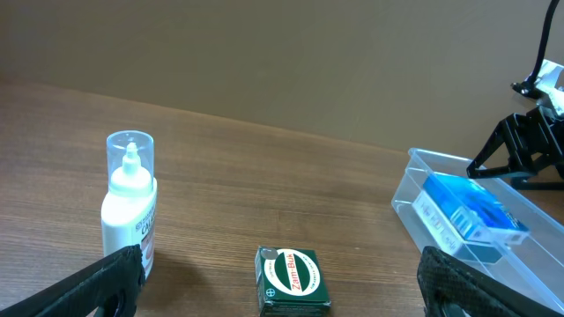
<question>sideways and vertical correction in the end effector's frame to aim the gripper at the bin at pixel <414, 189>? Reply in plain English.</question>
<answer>The sideways and vertical offset from the gripper's axis to the bin at pixel <414, 189> is 19.4 cm to the right and 15.3 cm down.</answer>
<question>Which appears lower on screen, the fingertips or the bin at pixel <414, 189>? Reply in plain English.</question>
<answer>In the image, the fingertips appear lower than the bin at pixel <414, 189>.</answer>
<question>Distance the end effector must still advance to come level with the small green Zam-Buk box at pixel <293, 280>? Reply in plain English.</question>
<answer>Looks like 11.6 cm.</answer>
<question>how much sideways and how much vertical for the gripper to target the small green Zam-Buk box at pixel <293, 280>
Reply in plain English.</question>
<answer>1.0 cm to the right and 14.3 cm down should do it.</answer>
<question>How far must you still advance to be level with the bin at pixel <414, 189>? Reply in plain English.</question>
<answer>Around 28.7 cm forward.</answer>
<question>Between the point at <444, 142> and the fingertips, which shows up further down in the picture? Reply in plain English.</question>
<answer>The fingertips are further down in the picture.</answer>
